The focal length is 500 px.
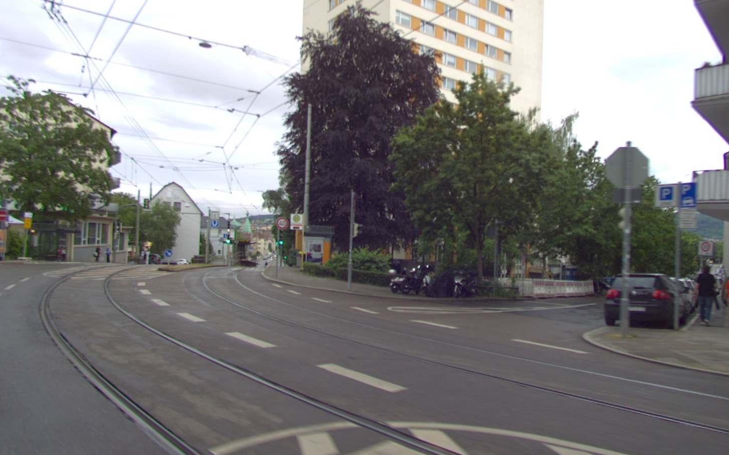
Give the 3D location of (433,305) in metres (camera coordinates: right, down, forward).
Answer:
(2.25, 2.45, 16.14)

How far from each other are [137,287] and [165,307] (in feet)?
17.2

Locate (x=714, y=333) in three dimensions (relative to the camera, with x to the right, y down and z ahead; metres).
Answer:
(7.85, 2.31, 10.93)

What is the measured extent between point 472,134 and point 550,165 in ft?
12.3

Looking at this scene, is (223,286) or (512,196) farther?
(512,196)

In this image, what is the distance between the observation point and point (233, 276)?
921 inches

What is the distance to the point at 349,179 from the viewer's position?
3583cm

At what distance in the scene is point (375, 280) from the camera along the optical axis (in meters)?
26.4

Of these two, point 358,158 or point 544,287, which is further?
point 358,158

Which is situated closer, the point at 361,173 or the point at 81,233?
the point at 361,173

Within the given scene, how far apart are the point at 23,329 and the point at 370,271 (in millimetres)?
19213

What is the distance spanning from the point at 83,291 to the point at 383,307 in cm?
832

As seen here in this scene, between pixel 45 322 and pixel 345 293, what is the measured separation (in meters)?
11.3

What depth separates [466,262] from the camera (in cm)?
2314

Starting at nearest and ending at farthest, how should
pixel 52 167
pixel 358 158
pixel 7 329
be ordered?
pixel 7 329 < pixel 358 158 < pixel 52 167

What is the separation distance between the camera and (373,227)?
35875 mm

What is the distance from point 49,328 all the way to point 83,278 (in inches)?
441

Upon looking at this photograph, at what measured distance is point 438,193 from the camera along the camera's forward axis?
22686 millimetres

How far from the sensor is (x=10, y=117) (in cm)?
4048

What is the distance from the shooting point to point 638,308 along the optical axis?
13.0 meters

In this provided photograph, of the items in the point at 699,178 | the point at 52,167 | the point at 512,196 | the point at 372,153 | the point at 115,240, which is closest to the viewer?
the point at 699,178

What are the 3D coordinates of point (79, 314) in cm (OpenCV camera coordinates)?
(-564, 168, 1028)

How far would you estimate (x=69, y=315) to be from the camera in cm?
988
